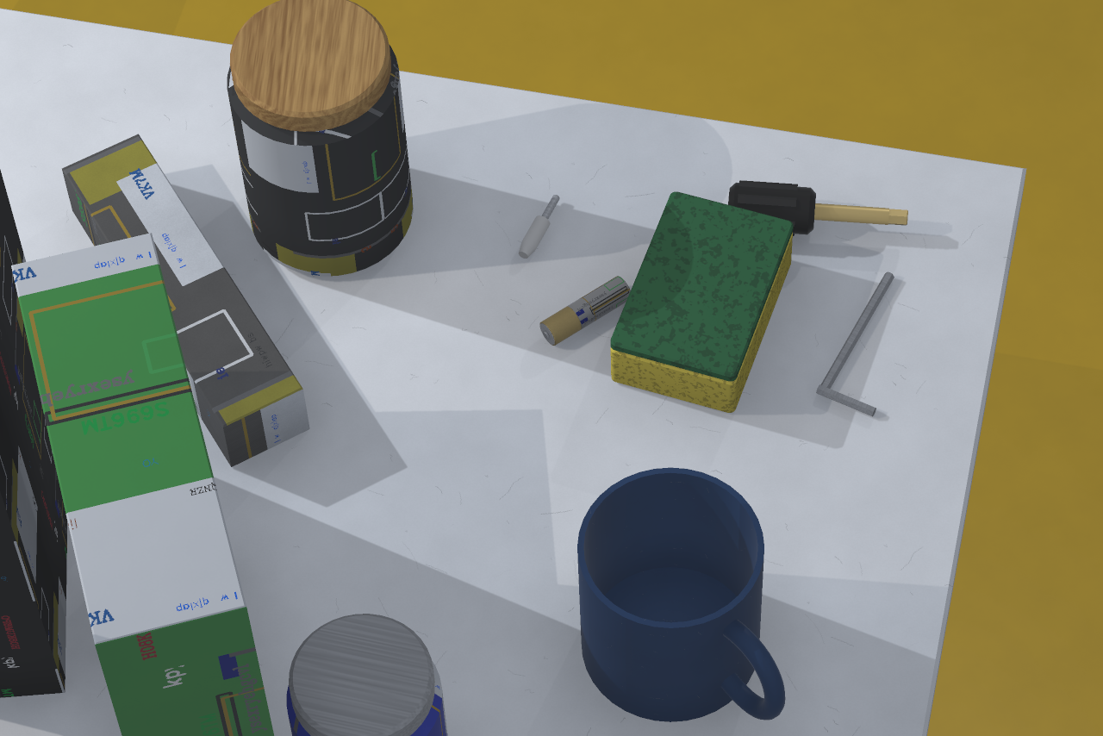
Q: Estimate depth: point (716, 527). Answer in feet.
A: 5
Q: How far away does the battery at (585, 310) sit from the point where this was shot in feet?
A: 5
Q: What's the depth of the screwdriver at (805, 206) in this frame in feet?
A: 6
